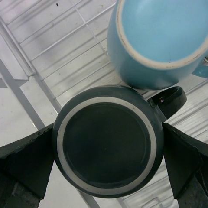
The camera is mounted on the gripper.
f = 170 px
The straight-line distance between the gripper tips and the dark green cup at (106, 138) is 3.1 centimetres.
